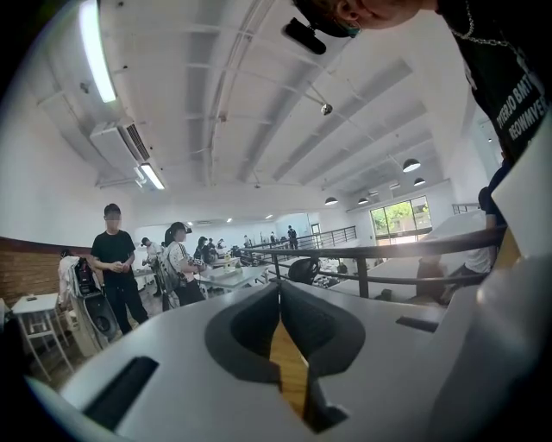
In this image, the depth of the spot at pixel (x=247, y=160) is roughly 351 cm.
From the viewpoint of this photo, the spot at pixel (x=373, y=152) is 361 cm away.
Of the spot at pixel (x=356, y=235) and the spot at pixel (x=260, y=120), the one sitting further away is the spot at pixel (x=356, y=235).
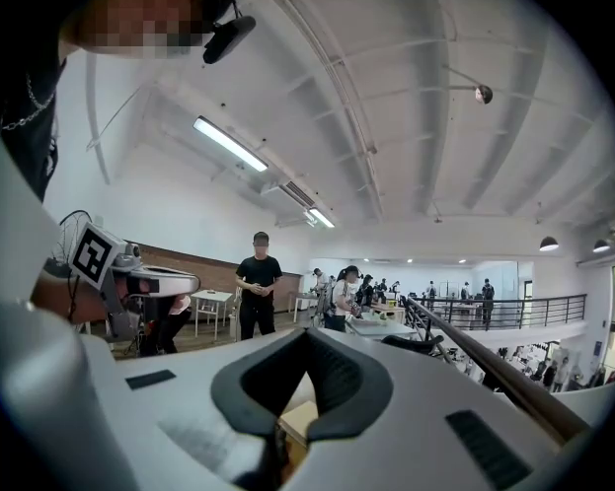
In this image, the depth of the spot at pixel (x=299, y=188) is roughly 252 cm.
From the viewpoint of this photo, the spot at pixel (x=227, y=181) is 284 cm away.
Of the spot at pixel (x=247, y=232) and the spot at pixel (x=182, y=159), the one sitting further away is the spot at pixel (x=247, y=232).
